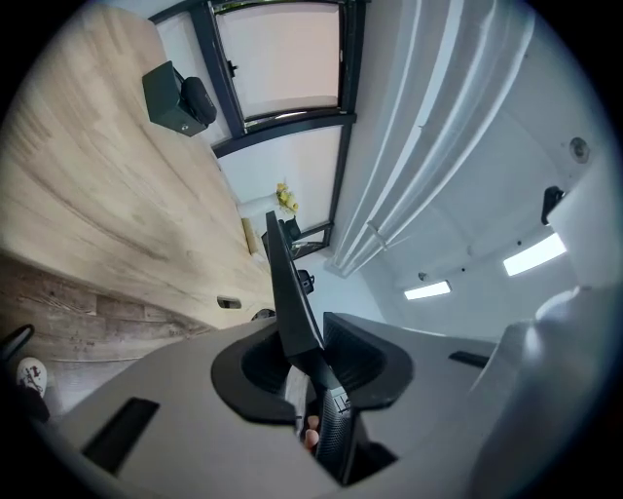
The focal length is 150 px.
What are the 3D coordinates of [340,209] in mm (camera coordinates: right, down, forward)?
(446, -550, 2063)

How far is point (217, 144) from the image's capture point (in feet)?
2.53

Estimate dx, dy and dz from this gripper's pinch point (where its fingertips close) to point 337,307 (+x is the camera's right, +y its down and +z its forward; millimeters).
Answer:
(690, 1455, 3377)

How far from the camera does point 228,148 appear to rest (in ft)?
2.61

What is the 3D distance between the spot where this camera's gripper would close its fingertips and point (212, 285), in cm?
30.4

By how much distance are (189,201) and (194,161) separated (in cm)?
19.4

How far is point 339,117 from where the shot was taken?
88.3 centimetres

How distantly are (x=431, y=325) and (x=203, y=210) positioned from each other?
168.13 inches

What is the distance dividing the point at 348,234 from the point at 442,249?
5.330 ft

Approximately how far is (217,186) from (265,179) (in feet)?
2.53

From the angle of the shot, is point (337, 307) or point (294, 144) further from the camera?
point (337, 307)

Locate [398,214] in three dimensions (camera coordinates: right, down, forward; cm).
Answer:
(86.8, -31.3, 128.9)

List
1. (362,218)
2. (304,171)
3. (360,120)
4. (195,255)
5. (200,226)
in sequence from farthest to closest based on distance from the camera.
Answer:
(362,218)
(304,171)
(360,120)
(200,226)
(195,255)

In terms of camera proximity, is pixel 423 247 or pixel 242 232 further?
pixel 423 247

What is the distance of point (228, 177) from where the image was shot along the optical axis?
1036mm

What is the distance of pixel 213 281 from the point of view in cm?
31.3

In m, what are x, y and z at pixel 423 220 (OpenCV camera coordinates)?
(1.910, -0.440, 2.078)

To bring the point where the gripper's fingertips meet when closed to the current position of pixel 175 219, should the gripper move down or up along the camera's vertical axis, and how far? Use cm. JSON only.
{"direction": "up", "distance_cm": 10.9}

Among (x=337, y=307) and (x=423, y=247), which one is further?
(x=337, y=307)

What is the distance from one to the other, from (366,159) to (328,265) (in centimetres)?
298.5

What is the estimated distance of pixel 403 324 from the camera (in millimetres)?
3263

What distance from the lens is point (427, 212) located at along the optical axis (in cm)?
195.0

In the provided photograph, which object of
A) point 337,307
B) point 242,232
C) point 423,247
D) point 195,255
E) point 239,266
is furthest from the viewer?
point 337,307

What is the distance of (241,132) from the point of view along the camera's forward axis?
0.76 m

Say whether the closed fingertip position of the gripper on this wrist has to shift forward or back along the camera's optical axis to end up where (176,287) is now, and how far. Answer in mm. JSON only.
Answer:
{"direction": "forward", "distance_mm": 82}

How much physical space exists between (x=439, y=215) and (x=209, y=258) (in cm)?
269.5

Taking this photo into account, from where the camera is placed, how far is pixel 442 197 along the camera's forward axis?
5.291 feet
